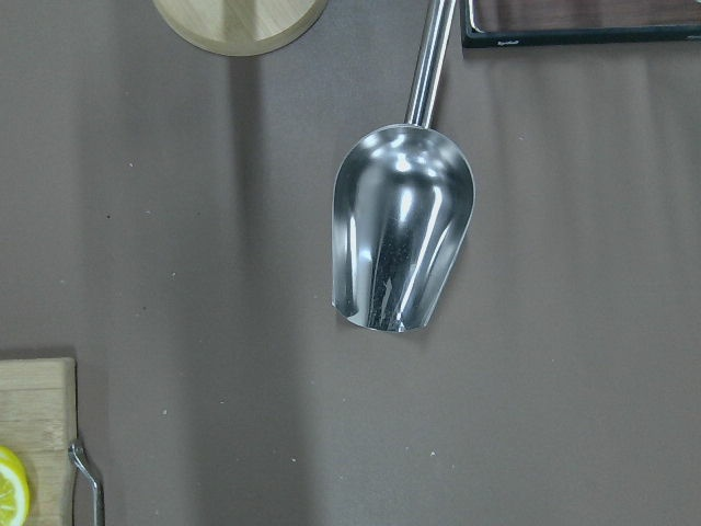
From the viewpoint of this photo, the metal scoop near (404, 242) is 35.1 cm away.
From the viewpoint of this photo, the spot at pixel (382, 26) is 39.3 cm away.
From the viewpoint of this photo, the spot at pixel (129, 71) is 39.5 cm away.
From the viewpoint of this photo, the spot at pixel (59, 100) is 39.5 cm away.
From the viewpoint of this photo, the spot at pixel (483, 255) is 38.2 cm away.
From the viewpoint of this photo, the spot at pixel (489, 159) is 38.5 cm away.
